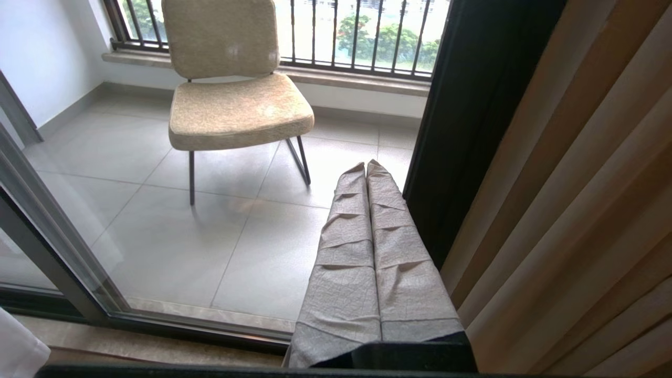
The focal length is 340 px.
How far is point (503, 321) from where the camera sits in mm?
507

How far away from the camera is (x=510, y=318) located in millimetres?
497
